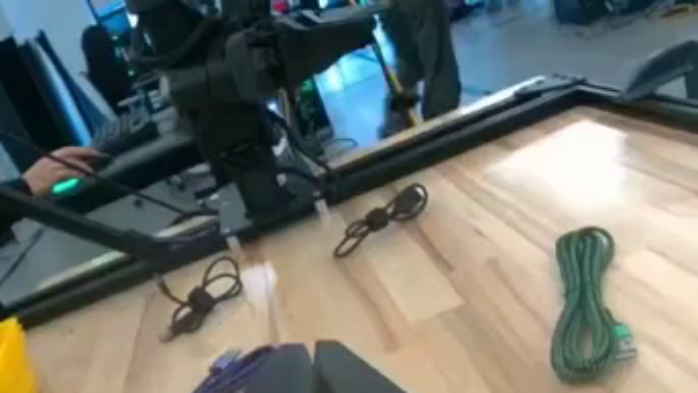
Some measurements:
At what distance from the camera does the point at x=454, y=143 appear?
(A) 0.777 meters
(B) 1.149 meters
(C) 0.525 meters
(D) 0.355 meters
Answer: A
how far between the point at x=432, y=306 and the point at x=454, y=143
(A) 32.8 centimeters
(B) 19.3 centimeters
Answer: A
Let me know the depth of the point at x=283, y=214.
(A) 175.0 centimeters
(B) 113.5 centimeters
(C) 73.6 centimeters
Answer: C
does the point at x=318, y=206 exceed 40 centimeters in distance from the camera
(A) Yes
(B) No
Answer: A
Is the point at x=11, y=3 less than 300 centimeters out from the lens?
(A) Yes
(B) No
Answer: B
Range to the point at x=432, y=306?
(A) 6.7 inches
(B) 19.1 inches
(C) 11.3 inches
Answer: B
